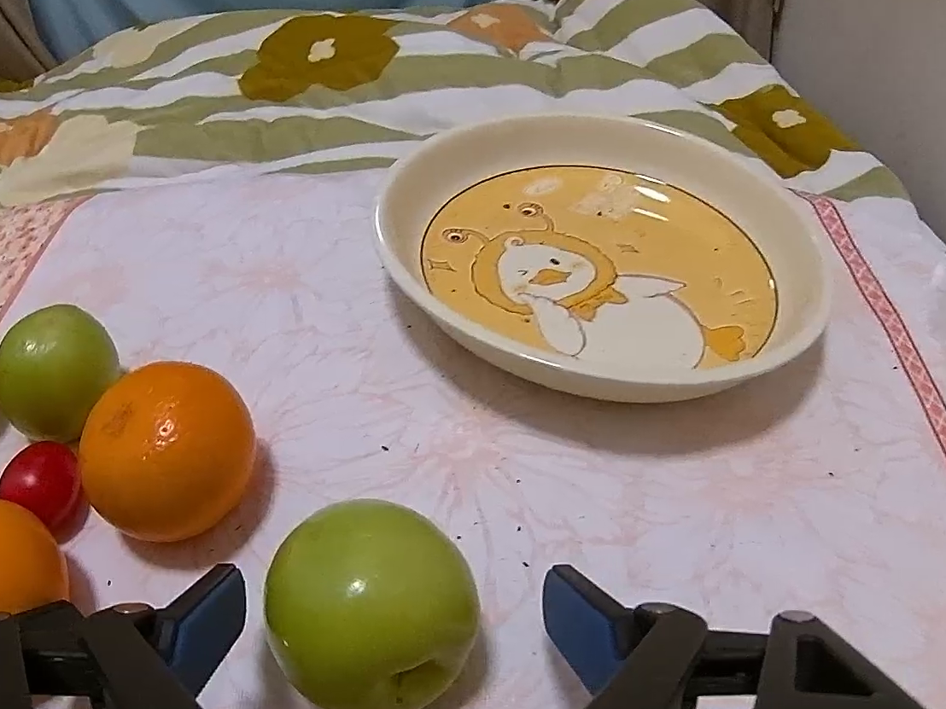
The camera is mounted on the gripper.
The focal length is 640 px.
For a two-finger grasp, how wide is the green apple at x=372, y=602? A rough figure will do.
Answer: 5 cm
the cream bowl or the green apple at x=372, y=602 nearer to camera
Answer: the green apple
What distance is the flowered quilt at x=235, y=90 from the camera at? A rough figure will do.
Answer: 85 cm
